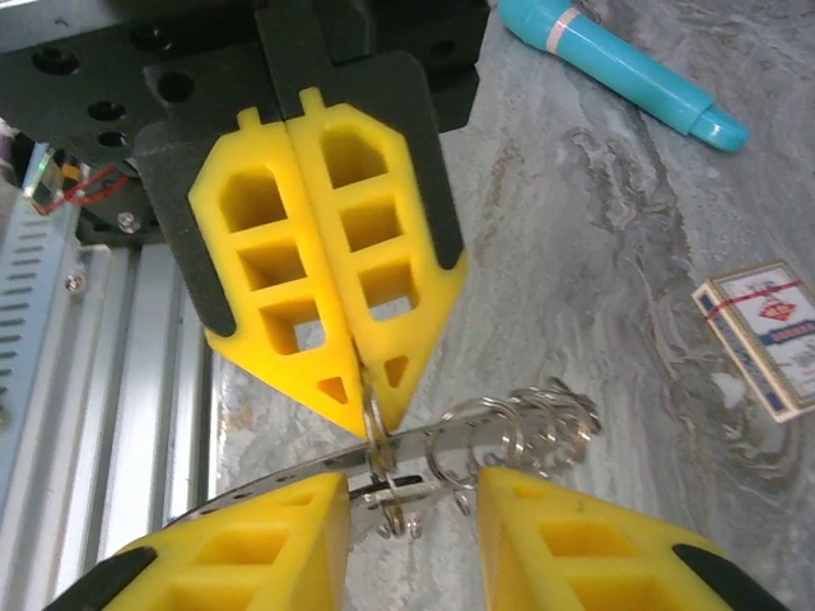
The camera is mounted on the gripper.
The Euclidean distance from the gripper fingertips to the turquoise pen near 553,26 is 0.44 metres.
